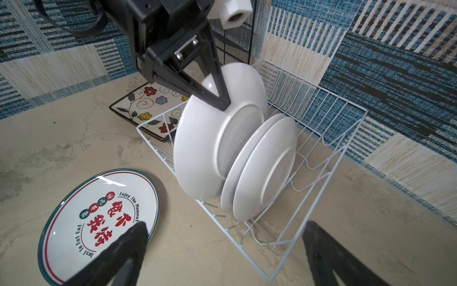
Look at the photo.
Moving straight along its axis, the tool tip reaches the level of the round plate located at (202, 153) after 10.1 cm.
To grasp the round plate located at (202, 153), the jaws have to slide left.
